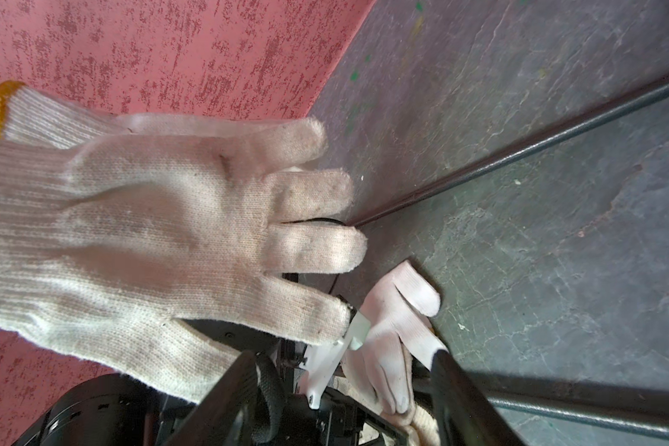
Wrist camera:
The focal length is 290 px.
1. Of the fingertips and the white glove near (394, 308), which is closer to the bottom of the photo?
The fingertips are nearer the bottom of the photo than the white glove near (394, 308).
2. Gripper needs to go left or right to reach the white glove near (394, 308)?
right
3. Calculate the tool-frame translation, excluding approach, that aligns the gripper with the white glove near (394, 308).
Move 5.8 centimeters to the right and 15.8 centimeters down.
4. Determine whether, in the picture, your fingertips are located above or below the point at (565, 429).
In the picture, the fingertips are above the point at (565, 429).
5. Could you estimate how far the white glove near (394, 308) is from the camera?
It's 32.9 centimeters away.
